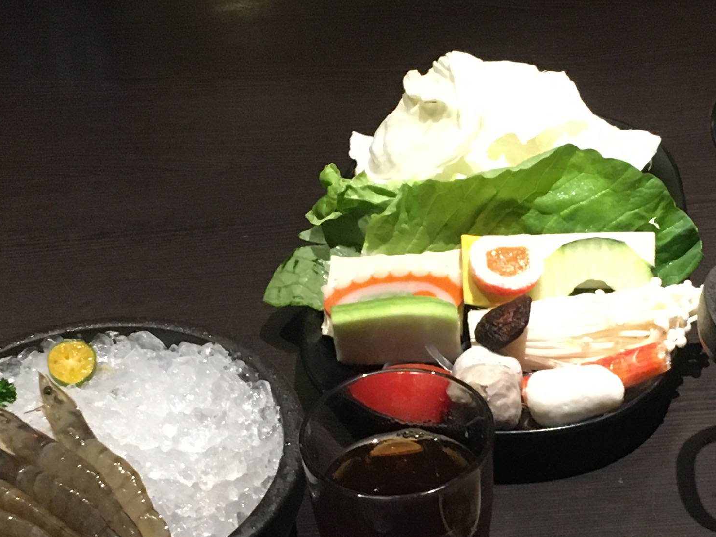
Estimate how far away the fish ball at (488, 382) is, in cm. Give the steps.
Edge pixels: (462, 352), (521, 419)
Actual size ≈ 4.2 cm
Apparent size = √((521 - 462)² + (419 - 352)²) = 89 px
Focal length ≈ 1640 px
Distance from the camera = focal length · actual size / apparent size = 1640 · 4.2 / 89 = 77.4 cm
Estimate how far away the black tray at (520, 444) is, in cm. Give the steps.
Edge pixels: (295, 371), (684, 197)
Actual size ≈ 21.8 cm
Apparent size = √((684 - 295)² + (371 - 197)²) = 426 px
Distance from the camera = focal length · actual size / apparent size = 1640 · 21.8 / 426 = 83.9 cm
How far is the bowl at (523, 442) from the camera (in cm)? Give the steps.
Edge pixels: (296, 371), (686, 195)
Actual size ≈ 21.9 cm
Apparent size = √((686 - 296)² + (371 - 195)²) = 428 px
Distance from the camera = focal length · actual size / apparent size = 1640 · 21.9 / 428 = 83.9 cm
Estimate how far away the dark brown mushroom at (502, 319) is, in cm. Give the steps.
Edge pixels: (477, 344), (531, 298)
Actual size ≈ 3.4 cm
Apparent size = √((531 - 477)² + (344 - 298)²) = 71 px
Distance from the camera = focal length · actual size / apparent size = 1640 · 3.4 / 71 = 78.5 cm
